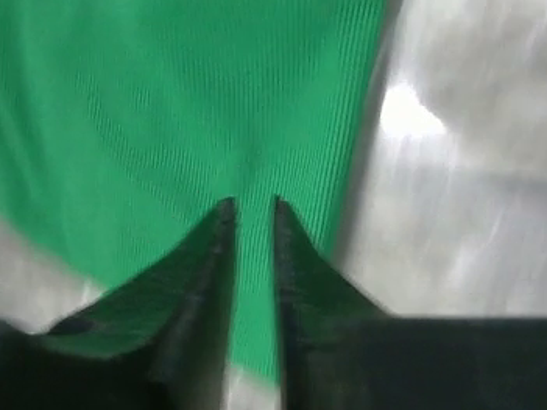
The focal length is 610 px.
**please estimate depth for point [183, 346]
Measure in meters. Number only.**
0.079

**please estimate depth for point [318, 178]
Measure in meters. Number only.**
0.202

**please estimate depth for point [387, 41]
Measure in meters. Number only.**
0.186

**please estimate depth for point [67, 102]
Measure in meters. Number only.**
0.253

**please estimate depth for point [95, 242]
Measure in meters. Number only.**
0.272

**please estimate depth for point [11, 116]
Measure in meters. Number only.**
0.272

